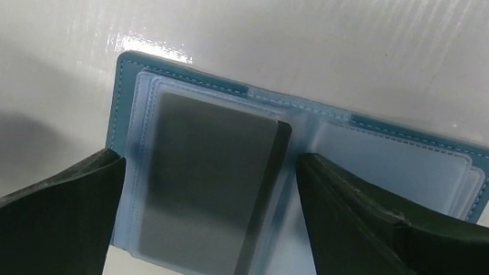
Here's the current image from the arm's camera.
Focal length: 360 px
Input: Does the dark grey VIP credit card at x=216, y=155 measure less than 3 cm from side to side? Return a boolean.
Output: False
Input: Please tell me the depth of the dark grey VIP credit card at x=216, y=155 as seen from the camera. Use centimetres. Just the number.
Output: 16.0
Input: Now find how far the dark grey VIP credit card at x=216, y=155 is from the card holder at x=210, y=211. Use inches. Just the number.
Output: 1.1
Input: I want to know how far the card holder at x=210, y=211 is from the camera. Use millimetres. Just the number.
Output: 168
